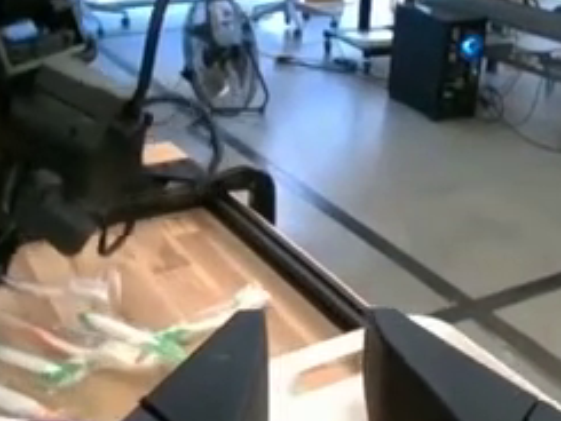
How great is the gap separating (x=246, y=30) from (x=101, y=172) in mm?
3234

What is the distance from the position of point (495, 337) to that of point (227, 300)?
1.58 m

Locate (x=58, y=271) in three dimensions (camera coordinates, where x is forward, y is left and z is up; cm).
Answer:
(62.7, 18.9, -5.1)

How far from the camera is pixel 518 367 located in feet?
6.28

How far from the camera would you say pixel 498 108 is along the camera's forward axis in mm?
3625

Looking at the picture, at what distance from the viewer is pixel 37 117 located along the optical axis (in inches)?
16.53

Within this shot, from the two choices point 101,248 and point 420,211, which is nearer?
point 101,248

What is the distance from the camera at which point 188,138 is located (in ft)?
10.79

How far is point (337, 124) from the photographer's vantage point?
3.49m

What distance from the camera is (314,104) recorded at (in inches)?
148.23

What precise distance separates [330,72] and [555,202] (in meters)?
1.81

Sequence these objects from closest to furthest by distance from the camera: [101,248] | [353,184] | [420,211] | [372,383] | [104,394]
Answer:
[372,383]
[104,394]
[101,248]
[420,211]
[353,184]

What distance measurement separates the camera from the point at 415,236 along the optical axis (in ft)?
8.29

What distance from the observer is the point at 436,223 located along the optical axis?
8.589 feet

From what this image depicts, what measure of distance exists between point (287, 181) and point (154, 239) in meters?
2.23

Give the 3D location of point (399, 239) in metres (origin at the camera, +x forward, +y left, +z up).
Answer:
(2.506, -0.394, -0.095)

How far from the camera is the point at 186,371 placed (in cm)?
8.3

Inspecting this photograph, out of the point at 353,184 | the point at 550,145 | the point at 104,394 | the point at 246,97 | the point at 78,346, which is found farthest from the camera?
the point at 246,97

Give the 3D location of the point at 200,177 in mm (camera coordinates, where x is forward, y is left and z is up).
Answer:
(752, 81, 33)

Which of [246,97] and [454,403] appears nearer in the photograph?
[454,403]

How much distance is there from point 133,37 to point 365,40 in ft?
4.77

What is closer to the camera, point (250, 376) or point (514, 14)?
point (250, 376)

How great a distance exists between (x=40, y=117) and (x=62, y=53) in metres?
0.04
